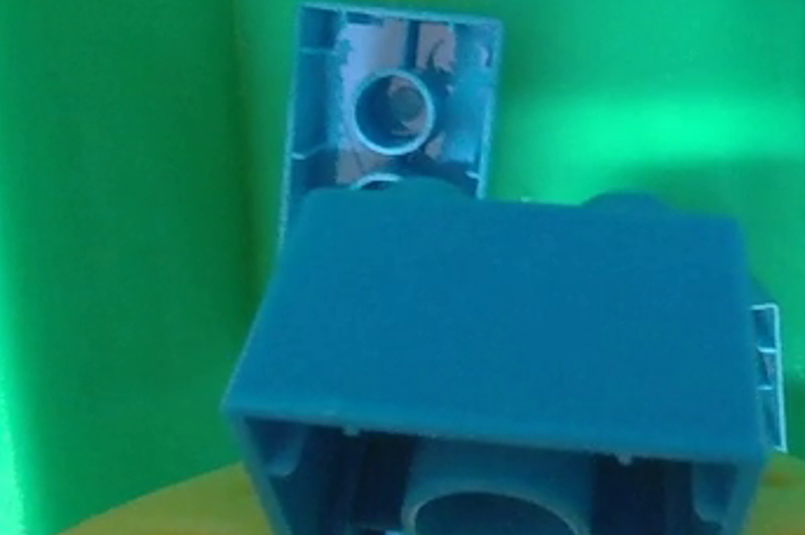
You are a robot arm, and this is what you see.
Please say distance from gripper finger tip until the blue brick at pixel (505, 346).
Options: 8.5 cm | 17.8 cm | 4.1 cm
4.1 cm
